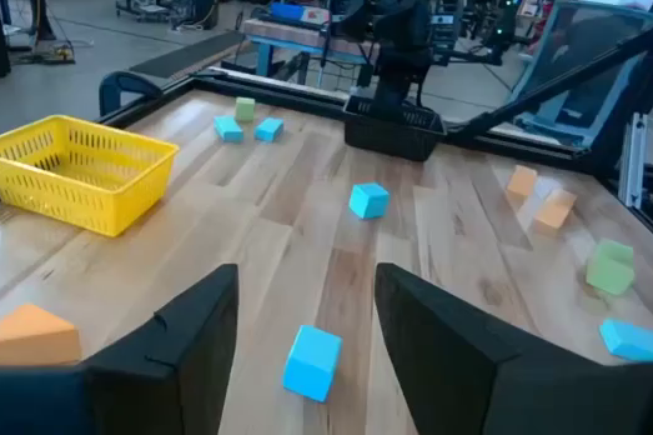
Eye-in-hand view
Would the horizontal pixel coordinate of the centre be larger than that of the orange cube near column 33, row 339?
yes

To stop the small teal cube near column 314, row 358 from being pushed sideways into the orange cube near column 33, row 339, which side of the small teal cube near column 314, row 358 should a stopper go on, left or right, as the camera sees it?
left

